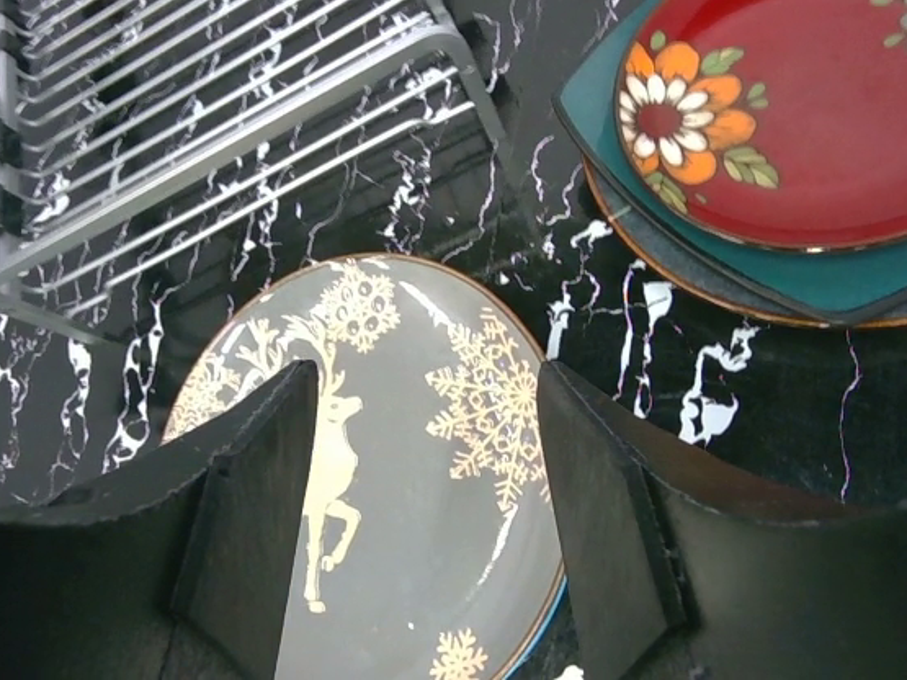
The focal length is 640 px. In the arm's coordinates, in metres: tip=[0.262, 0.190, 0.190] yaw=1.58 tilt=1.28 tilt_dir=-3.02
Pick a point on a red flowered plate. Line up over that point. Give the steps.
Red flowered plate: at (786, 92)
Spot straight below the gripper: (563, 469)
Offset right in the picture ≈ 0.118 m
Offset up in the picture ≈ 0.143 m
Picture right, in the arm's axes = (cos(yaw), sin(yaw)) = (cos(1.58), sin(1.58)) = (-0.009, 1.000)
Picture up, in the arm's axes = (-sin(yaw), cos(yaw)) = (-1.000, -0.009)
Move = offset right · picture right + offset up · picture up = 0.118 · (-0.009, 1.000) + 0.143 · (-1.000, -0.009) = (-0.144, 0.117) m
New position = tip + move = (0.262, 0.190) + (-0.144, 0.117) = (0.118, 0.307) m
Distance to move = √((-0.144)² + 0.117²) = 0.186 m
Already lined up (within 0.02 m)? 0.186 ≥ 0.02, so no
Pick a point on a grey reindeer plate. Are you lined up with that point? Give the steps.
Grey reindeer plate: at (394, 517)
Spot straight below the gripper: (563, 469)
Offset right in the picture ≈ -0.071 m
Offset up in the picture ≈ -0.022 m
Picture right, in the arm's axes = (cos(yaw), sin(yaw)) = (cos(1.58), sin(1.58)) = (-0.009, 1.000)
Picture up, in the arm's axes = (-sin(yaw), cos(yaw)) = (-1.000, -0.009)
Move = offset right · picture right + offset up · picture up = -0.071 · (-0.009, 1.000) + (-0.022) · (-1.000, -0.009) = (0.023, -0.071) m
New position = tip + move = (0.262, 0.190) + (0.023, -0.071) = (0.285, 0.119) m
Distance to move = √(0.023² + (-0.071)²) = 0.075 m
Lined up (within 0.02 m)? 0.075 ≥ 0.02, so no
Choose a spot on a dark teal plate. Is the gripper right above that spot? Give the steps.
Dark teal plate: at (868, 288)
Spot straight below the gripper: (563, 469)
Offset right in the picture ≈ 0.126 m
Offset up in the picture ≈ 0.050 m
Picture right, in the arm's axes = (cos(yaw), sin(yaw)) = (cos(1.58), sin(1.58)) = (-0.009, 1.000)
Picture up, in the arm's axes = (-sin(yaw), cos(yaw)) = (-1.000, -0.009)
Move = offset right · picture right + offset up · picture up = 0.126 · (-0.009, 1.000) + 0.050 · (-1.000, -0.009) = (-0.051, 0.126) m
New position = tip + move = (0.262, 0.190) + (-0.051, 0.126) = (0.211, 0.316) m
Distance to move = √((-0.051)² + 0.126²) = 0.136 m
Lined up (within 0.02 m)? 0.136 ≥ 0.02, so no
